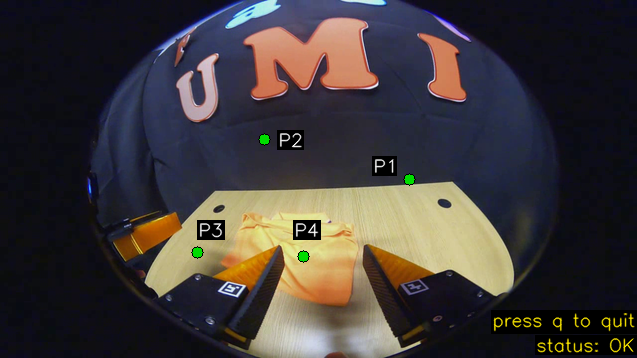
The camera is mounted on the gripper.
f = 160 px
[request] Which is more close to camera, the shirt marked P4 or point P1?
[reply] shirt marked P4
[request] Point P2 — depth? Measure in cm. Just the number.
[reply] 46.3
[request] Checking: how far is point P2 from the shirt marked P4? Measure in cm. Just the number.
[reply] 39.4
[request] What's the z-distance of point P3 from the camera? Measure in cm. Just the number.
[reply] 31.4
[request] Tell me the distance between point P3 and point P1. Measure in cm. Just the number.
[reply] 74.0
